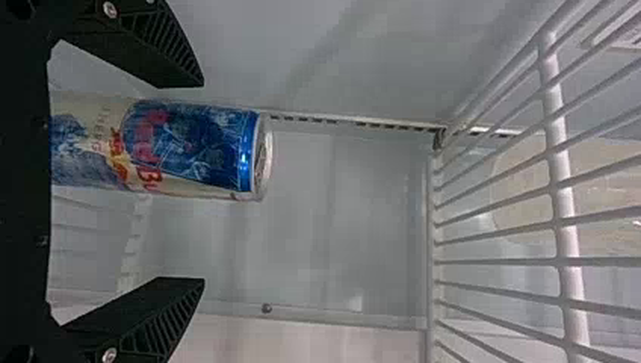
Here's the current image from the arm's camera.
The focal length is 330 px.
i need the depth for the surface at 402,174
342 mm.
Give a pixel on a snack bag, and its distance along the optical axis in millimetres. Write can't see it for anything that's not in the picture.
can't see it
